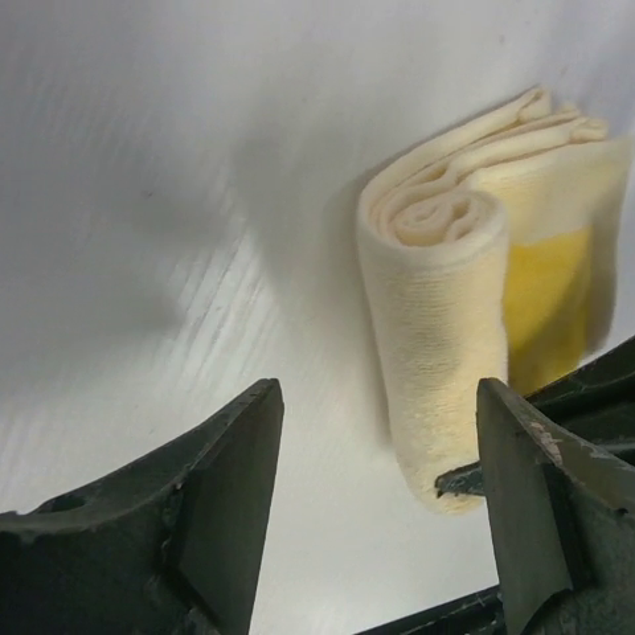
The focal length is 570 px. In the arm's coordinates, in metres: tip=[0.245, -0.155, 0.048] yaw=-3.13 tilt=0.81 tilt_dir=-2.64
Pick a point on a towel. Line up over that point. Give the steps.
Towel: pixel (479, 211)
Going straight down, the gripper lands at: (284, 329)
Offset right in the image ≈ 0.044 m
Offset up in the image ≈ 0.036 m
Image right, in the arm's axes = (cos(yaw), sin(yaw)) = (cos(-3.13), sin(-3.13)) = (-1.000, -0.012)
Image up, in the arm's axes = (-sin(yaw), cos(yaw)) = (0.012, -1.000)
Move = offset right · image right + offset up · image up = 0.044 · (-1.000, -0.012) + 0.036 · (0.012, -1.000) = (-0.044, -0.037) m
Target = tip + move = (0.245, -0.155) + (-0.044, -0.037) = (0.201, -0.192) m
Length of the move = √((-0.044)² + (-0.037)²) = 0.057 m
Already lined up (within 0.02 m)? 0.057 ≥ 0.02, so no
